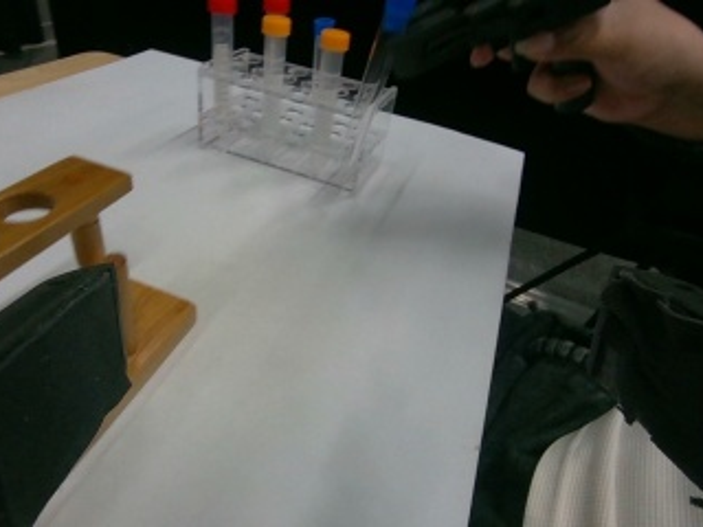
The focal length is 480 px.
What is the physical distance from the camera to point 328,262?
0.331m

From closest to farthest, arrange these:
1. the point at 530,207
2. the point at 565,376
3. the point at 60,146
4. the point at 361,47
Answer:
the point at 565,376
the point at 60,146
the point at 361,47
the point at 530,207

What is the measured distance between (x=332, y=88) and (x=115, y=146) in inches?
7.92

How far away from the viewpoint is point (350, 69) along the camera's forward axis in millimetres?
1077

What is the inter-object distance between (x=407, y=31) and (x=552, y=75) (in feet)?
0.349

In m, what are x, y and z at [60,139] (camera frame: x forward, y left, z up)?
(0.400, 0.257, 0.110)

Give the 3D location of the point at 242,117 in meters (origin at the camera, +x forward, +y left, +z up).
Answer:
(0.413, 0.096, 0.128)

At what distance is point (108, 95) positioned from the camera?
0.488 meters

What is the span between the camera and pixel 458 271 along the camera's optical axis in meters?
0.350

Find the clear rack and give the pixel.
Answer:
(297, 108)

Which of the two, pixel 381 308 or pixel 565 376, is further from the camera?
pixel 565 376

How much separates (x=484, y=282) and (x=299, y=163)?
186 millimetres

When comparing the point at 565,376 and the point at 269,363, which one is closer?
the point at 269,363

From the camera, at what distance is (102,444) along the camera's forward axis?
0.655ft

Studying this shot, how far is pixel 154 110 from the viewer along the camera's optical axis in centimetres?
47.9

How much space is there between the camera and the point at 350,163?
0.396 meters

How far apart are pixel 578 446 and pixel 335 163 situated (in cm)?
26.6

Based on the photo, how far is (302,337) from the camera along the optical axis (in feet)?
0.891
